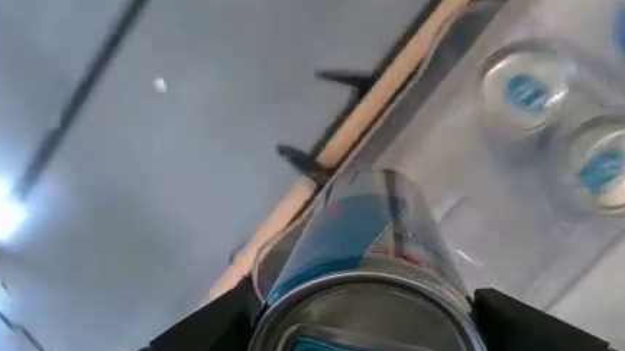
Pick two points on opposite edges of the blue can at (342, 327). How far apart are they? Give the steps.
Real size ≈ 4.0 cm
Edges: (255, 327), (473, 327)
Size in pixels = 473 − 255 = 218 px
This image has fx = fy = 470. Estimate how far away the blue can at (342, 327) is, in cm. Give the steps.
Distance from the camera = focal length × real size ÷ size in pixels = 470 × 4.0 ÷ 218 = 8.6 cm
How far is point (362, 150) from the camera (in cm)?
42.3
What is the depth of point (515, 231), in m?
0.378
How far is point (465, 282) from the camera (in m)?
0.393
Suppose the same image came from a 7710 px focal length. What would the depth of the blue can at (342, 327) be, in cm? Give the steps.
Distance from the camera = focal length × real size ÷ size in pixels = 7710 × 4.0 ÷ 218 = 141.5 cm
